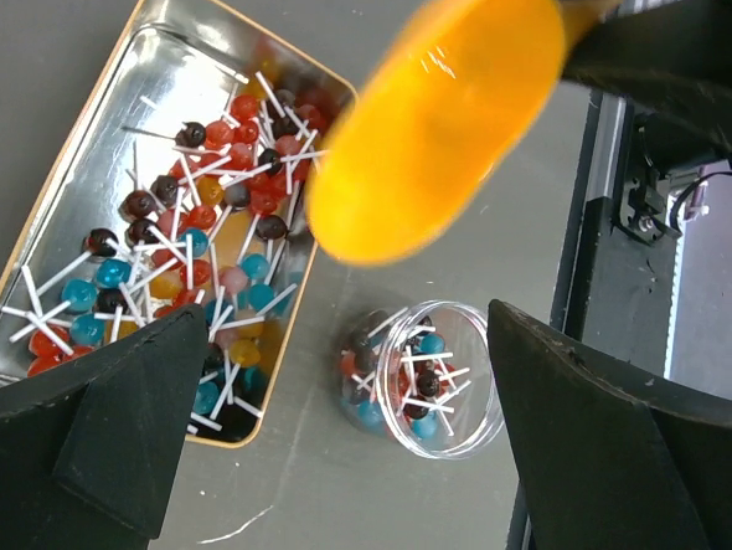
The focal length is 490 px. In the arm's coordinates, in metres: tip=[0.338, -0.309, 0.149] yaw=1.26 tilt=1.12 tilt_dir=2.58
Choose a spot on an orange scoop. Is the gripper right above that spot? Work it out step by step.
Orange scoop: at (465, 78)
Where the gripper would land: (248, 327)
Error right in the image ≈ 0.040 m
Error up in the image ≈ 0.082 m
Image right, in the arm's axes = (cos(yaw), sin(yaw)) = (cos(1.26), sin(1.26)) = (0.306, 0.952)
Image up, in the arm's axes = (-sin(yaw), cos(yaw)) = (-0.952, 0.306)
Move = error right × image right + error up × image up = 0.040 × (0.306, 0.952) + 0.082 × (-0.952, 0.306) = (-0.066, 0.063) m
New position = tip + move = (0.338, -0.309) + (-0.066, 0.063) = (0.272, -0.246) m
Length of the move = √((-0.066)² + 0.063²) = 0.091 m
Lined up (within 0.02 m)? 0.091 ≥ 0.02, so no
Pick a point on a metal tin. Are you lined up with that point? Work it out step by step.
Metal tin: at (184, 46)
Where the gripper would land: (248, 327)
Error right in the image ≈ -0.039 m
Error up in the image ≈ 0.153 m
Image right, in the arm's axes = (cos(yaw), sin(yaw)) = (cos(1.26), sin(1.26)) = (0.306, 0.952)
Image up, in the arm's axes = (-sin(yaw), cos(yaw)) = (-0.952, 0.306)
Move = error right × image right + error up × image up = -0.039 × (0.306, 0.952) + 0.153 × (-0.952, 0.306) = (-0.158, 0.010) m
New position = tip + move = (0.338, -0.309) + (-0.158, 0.010) = (0.180, -0.299) m
Length of the move = √((-0.158)² + 0.010²) = 0.158 m
Lined up (within 0.02 m)? 0.158 ≥ 0.02, so no
